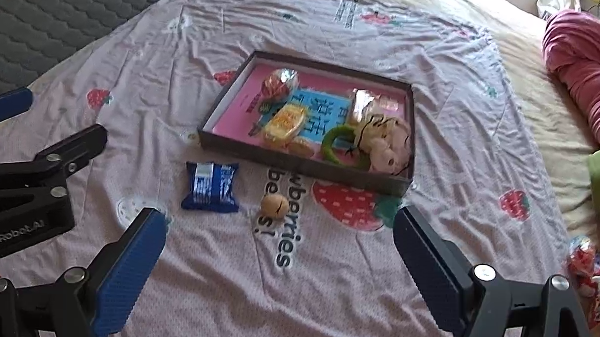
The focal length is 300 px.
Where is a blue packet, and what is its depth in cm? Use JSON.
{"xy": [210, 187], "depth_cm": 36.6}
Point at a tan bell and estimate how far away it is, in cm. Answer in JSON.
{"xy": [275, 204], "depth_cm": 34.5}
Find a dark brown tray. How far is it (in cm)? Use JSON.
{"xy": [304, 168], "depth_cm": 40.2}
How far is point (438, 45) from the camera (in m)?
0.683
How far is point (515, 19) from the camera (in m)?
1.039
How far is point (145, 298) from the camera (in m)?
0.262
